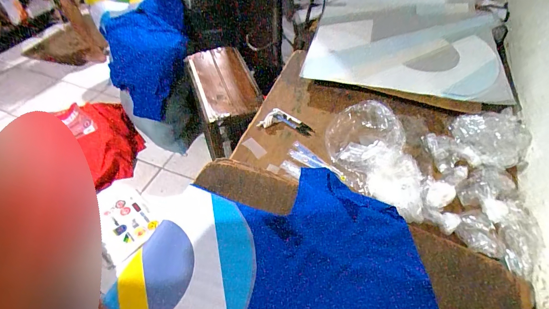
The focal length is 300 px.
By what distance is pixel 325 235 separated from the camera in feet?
1.77

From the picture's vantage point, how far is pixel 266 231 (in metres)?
0.55

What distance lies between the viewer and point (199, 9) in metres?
1.56

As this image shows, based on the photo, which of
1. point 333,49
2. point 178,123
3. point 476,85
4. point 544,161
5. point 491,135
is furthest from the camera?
point 178,123

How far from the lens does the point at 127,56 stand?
5.164 ft

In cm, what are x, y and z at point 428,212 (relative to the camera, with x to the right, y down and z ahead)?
(29.8, 11.2, 58.6)

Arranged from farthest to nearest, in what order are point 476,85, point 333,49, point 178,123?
point 178,123
point 333,49
point 476,85

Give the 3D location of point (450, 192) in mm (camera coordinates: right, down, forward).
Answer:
(353, 76, 607)

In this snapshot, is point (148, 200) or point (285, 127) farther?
point (148, 200)

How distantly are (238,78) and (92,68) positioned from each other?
1.62 m

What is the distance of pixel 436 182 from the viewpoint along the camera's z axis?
616 mm

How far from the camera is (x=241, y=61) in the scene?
4.391ft

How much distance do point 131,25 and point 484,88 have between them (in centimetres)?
151.9

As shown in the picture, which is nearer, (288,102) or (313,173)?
(313,173)

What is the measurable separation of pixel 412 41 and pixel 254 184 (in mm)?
632

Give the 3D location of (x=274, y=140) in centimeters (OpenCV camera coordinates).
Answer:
(0.0, -3.5, 73.6)

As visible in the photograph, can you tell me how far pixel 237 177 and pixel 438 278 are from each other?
0.40 metres

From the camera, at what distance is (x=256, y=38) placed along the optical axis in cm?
186.8

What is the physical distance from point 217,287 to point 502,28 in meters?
1.17

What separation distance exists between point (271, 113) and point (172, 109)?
990 mm

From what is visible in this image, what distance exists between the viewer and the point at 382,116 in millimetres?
649

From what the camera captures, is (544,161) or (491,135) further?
(491,135)

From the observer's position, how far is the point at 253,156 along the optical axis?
707 mm
